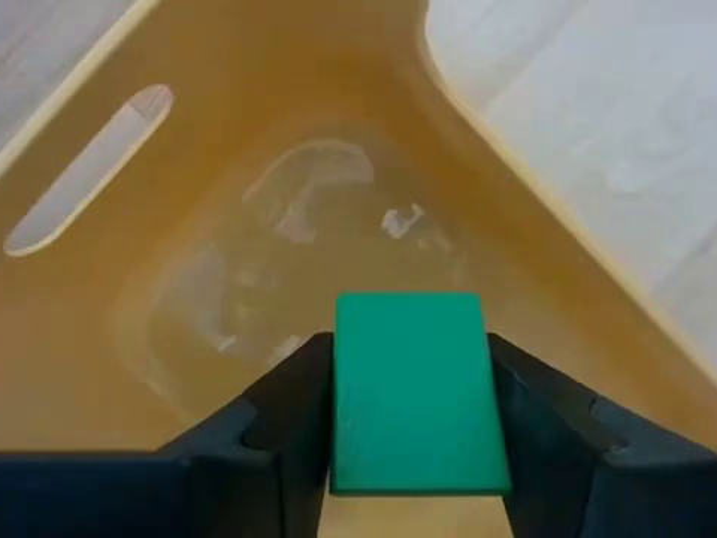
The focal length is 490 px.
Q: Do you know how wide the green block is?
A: 29 mm.
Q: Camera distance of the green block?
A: 84 mm.
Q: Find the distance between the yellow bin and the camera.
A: 166 mm.
